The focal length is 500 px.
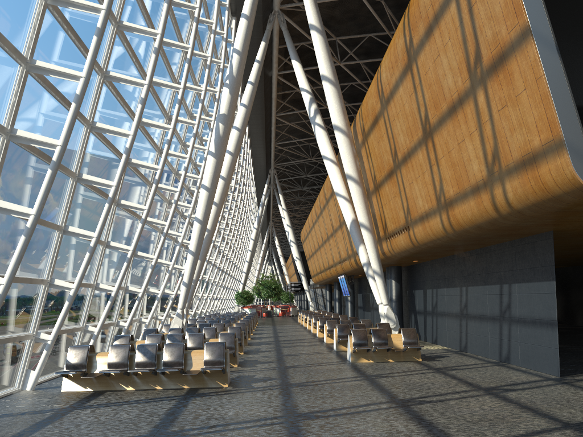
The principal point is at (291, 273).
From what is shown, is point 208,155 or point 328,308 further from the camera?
point 328,308

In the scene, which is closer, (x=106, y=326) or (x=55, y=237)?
(x=55, y=237)

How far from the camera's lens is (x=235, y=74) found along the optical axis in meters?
16.4

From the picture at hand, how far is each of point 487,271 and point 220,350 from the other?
305 inches

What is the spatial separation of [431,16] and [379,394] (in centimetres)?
712

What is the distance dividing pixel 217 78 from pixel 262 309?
30.0 meters

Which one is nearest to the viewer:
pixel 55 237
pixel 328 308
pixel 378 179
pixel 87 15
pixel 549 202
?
pixel 549 202

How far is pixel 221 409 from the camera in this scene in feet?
26.0

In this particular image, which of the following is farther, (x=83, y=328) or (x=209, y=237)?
(x=209, y=237)

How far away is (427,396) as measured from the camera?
8.58 metres

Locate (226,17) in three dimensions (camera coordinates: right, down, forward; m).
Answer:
(-2.45, -9.61, 18.90)

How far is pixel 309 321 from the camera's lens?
28.4m

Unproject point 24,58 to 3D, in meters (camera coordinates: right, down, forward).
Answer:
(-4.02, -3.22, 7.56)

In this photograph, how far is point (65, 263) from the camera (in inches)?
430

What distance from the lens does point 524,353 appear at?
38.4 feet

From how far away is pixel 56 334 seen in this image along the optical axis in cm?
1011

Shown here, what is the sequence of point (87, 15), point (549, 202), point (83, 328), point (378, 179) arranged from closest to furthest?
1. point (549, 202)
2. point (87, 15)
3. point (83, 328)
4. point (378, 179)

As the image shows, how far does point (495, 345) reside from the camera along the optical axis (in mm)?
13218

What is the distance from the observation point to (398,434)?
247 inches

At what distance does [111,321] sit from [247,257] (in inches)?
1367

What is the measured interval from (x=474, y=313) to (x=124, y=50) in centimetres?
1145

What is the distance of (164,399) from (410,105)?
27.7ft

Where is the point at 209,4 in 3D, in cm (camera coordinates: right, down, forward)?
(-293, -961, 1798)
